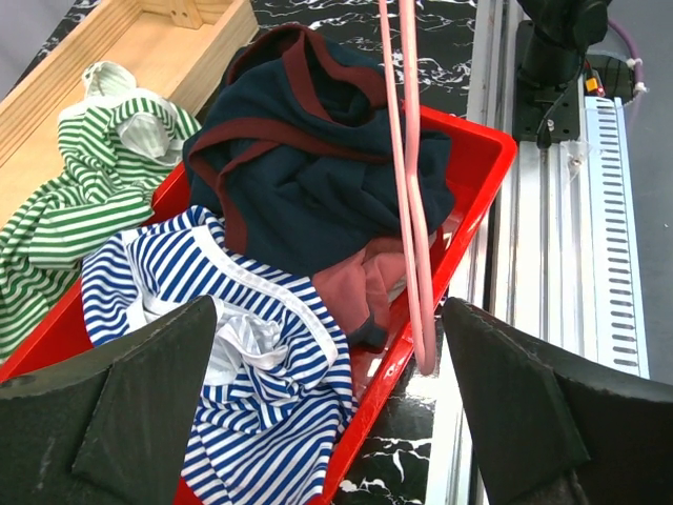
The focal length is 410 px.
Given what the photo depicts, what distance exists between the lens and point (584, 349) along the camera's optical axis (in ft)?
1.184

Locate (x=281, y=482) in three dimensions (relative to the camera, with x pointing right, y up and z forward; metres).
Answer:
(-0.040, -0.160, 0.288)

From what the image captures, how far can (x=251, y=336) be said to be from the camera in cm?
31.9

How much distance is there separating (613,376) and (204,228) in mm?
291

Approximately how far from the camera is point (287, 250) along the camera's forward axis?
1.079ft

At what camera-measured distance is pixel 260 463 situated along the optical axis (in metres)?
0.307

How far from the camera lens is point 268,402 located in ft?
1.030

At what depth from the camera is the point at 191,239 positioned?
317 millimetres

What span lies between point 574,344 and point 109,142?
50.8 cm

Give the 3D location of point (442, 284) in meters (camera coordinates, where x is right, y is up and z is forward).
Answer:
(0.083, -0.022, 0.325)

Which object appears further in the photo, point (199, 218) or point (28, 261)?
point (28, 261)

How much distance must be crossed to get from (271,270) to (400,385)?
0.156m

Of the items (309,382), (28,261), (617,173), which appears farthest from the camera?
(617,173)

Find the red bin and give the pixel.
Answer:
(478, 179)

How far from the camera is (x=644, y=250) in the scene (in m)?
0.391

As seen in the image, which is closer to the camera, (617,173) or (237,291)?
(237,291)

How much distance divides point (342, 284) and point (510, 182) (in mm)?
232

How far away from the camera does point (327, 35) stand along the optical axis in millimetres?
597
